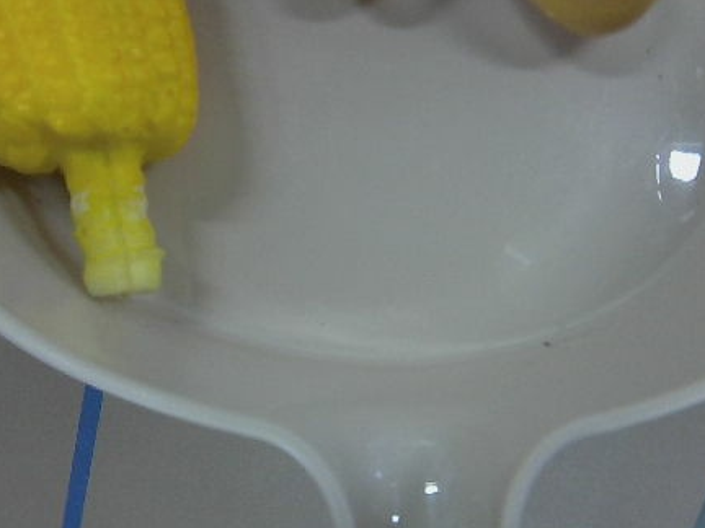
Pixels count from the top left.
Give me the depth of the spot at (576, 228).
Answer: About 19.5cm.
Give me the depth of the dustpan at (488, 248).
Answer: About 19.4cm.
Give me the depth of the spot at (439, 74).
Answer: About 20.0cm.
Give me the depth of the spot at (319, 70).
Answer: About 19.9cm.
Give me the depth of the spot at (119, 105).
Answer: About 15.8cm.
Give me the depth of the spot at (534, 453).
Answer: About 12.7cm.
how about the spot at (211, 61), is it farther than 50cm from the camera
Answer: No.
Depth of the spot at (150, 62) from the viewer?
Answer: About 16.3cm.
